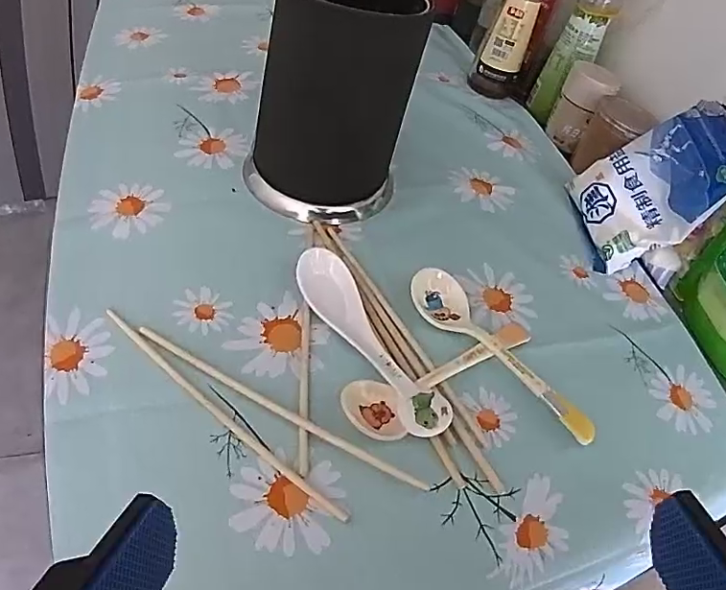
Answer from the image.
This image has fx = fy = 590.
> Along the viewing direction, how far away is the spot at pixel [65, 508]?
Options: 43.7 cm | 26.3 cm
26.3 cm
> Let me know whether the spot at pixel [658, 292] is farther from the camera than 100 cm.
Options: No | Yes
No
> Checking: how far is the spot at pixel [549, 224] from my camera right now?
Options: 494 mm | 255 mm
494 mm
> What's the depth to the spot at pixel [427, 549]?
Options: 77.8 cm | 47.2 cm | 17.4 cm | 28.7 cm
28.7 cm
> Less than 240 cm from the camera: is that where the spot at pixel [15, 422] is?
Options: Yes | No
Yes
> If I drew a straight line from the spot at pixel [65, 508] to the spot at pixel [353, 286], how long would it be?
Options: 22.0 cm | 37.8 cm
22.0 cm
